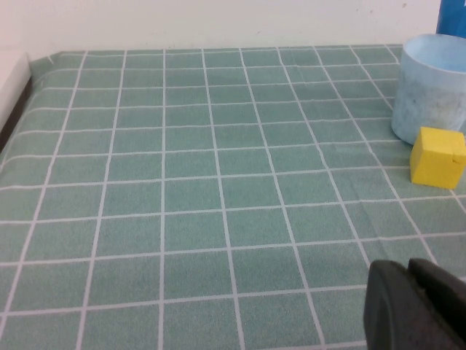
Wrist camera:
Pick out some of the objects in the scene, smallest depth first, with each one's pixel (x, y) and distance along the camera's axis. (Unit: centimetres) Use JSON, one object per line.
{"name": "yellow block", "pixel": [437, 158], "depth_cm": 37.3}
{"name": "light blue cup", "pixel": [432, 92], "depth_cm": 38.9}

